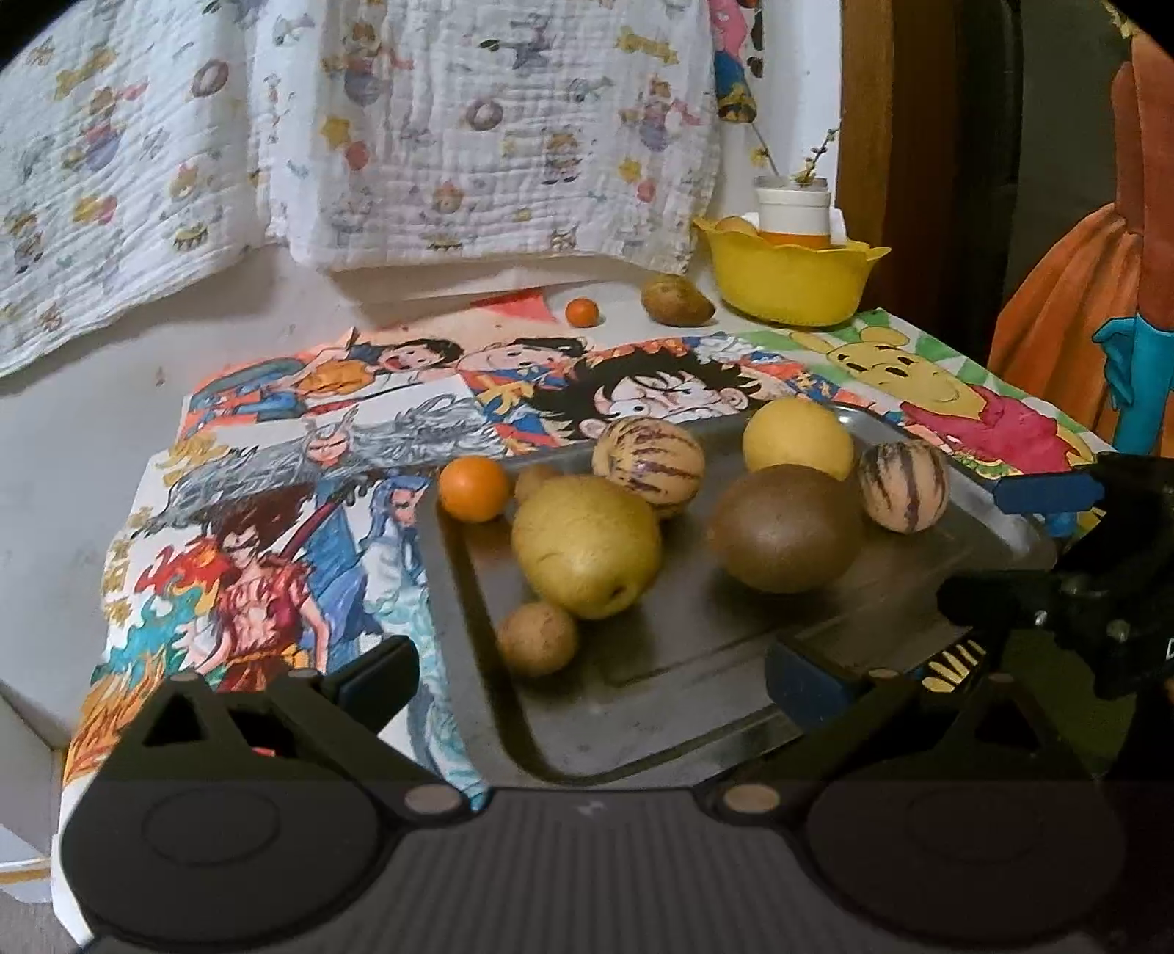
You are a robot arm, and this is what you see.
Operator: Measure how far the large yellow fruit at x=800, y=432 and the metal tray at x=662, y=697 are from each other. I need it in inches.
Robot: The direct distance between the large yellow fruit at x=800, y=432 and the metal tray at x=662, y=697 works out to 5.8 in.
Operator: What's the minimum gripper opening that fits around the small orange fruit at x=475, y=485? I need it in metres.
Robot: In reality, the small orange fruit at x=475, y=485 is 0.036 m wide.
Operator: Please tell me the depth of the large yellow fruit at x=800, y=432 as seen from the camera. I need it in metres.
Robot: The camera sees the large yellow fruit at x=800, y=432 at a depth of 0.253 m.
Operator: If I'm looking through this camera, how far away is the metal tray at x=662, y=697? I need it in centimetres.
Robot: The metal tray at x=662, y=697 lies at roughly 18.6 cm from the camera.
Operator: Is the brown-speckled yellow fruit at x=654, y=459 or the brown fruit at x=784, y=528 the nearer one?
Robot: In this photo, of the brown-speckled yellow fruit at x=654, y=459 and the brown fruit at x=784, y=528, the one closer to the camera is the brown fruit.
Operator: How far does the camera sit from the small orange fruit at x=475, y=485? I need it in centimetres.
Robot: From where the picture was taken, the small orange fruit at x=475, y=485 is about 25.6 cm away.
